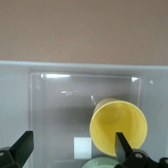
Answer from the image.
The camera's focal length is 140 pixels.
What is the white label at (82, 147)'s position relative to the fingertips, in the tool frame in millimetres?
8 mm to the right; 70 mm down; 113 mm forward
